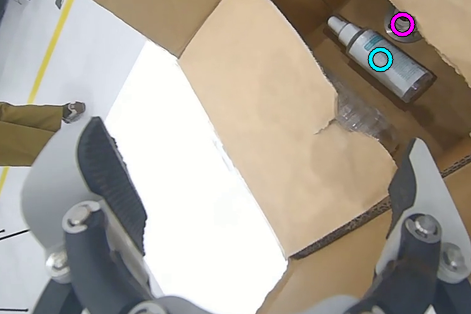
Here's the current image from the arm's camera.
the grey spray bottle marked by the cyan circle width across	4 centimetres
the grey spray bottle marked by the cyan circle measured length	14 centimetres
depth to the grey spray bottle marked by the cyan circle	33 centimetres
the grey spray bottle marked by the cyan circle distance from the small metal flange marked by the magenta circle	5 centimetres
